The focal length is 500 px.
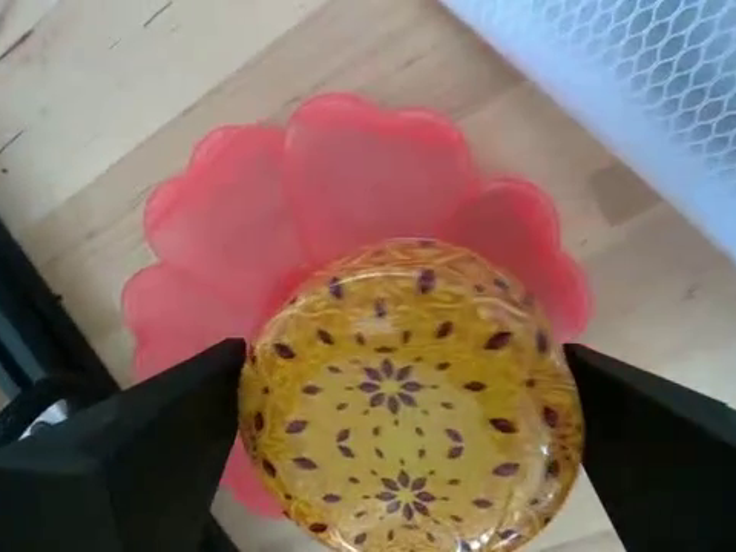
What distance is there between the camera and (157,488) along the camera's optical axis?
68mm

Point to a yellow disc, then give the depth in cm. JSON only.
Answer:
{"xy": [410, 390], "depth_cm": 8.1}

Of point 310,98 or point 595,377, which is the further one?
point 310,98

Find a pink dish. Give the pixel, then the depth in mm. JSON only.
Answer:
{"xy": [322, 183], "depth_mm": 131}

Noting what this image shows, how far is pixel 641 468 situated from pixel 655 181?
7.1 cm

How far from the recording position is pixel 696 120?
4.45 inches

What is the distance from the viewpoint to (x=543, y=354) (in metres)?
0.082

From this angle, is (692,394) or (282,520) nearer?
(692,394)

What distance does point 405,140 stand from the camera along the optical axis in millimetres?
125

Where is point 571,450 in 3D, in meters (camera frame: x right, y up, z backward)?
(0.034, -0.029, -0.083)

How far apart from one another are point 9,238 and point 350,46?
127 millimetres

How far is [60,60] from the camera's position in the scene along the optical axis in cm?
14.2

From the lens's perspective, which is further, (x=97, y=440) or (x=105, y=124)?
(x=105, y=124)

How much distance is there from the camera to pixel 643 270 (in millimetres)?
128

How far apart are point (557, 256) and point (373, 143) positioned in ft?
0.179

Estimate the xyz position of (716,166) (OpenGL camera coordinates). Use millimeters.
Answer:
(80, 25, -115)

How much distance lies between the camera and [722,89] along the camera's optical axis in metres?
0.110

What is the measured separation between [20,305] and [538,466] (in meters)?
0.157

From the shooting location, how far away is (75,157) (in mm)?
150
